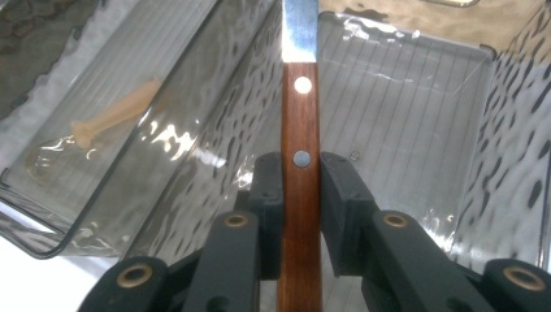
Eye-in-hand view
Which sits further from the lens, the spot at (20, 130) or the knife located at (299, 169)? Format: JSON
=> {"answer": "spot at (20, 130)"}
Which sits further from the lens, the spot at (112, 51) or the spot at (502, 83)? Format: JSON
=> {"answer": "spot at (112, 51)"}
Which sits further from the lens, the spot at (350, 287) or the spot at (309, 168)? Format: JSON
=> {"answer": "spot at (350, 287)"}
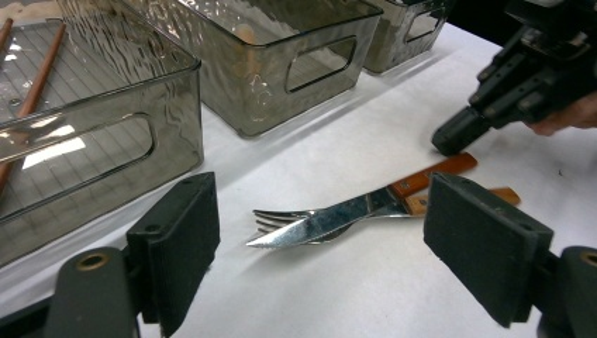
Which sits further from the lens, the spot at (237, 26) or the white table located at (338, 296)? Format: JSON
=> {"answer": "spot at (237, 26)"}
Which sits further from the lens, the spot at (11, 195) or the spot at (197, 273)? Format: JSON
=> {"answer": "spot at (11, 195)"}
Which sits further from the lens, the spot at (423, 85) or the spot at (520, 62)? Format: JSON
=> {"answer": "spot at (423, 85)"}
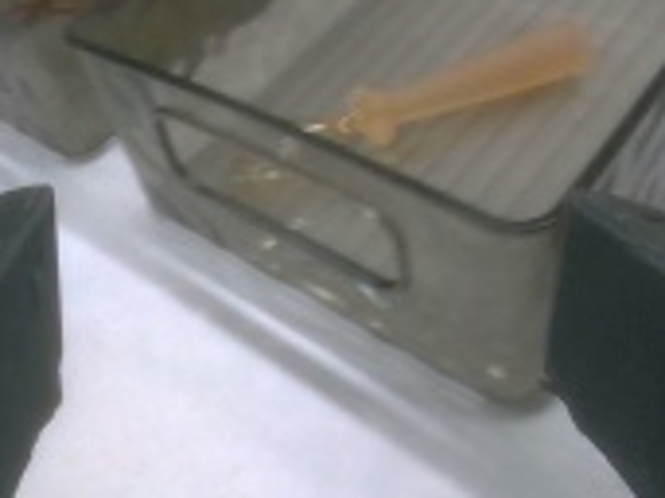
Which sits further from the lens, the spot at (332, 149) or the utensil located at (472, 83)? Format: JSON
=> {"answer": "utensil located at (472, 83)"}
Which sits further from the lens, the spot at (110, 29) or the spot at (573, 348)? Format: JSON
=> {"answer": "spot at (110, 29)"}
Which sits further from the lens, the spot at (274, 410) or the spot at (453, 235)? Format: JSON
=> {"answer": "spot at (274, 410)"}
